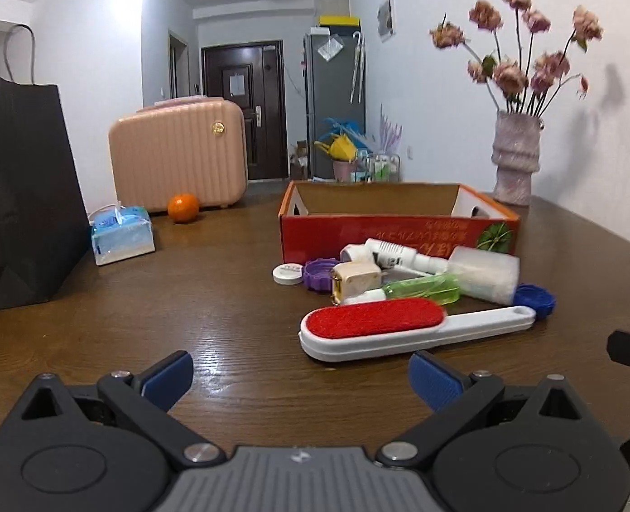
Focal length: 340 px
**Question:** Give the depth of point (x=223, y=166) relative to the camera. (in centimeters)
**Answer:** 68.1

**Question:** How much more remote from the camera is point (x=415, y=162) than point (x=135, y=366) in centimeters?
**Answer:** 175.1

**Question:** Work out how far point (x=163, y=62) is from the camera's viewpoint. (in centimeters)
**Answer:** 280.6

**Question:** camera to point (x=206, y=123) longer than camera to point (x=80, y=215)?
**Answer:** yep

**Question:** Please report the distance between the lens and point (x=343, y=28). (in centimeters)
**Answer:** 281.6

**Question:** How far apart, point to point, are point (x=163, y=62) and point (x=206, y=123) in centimeters?
**Answer:** 306.7

**Question:** how far is it point (x=415, y=162) to point (x=343, y=28)
(in centimeters)
**Answer:** 189.3

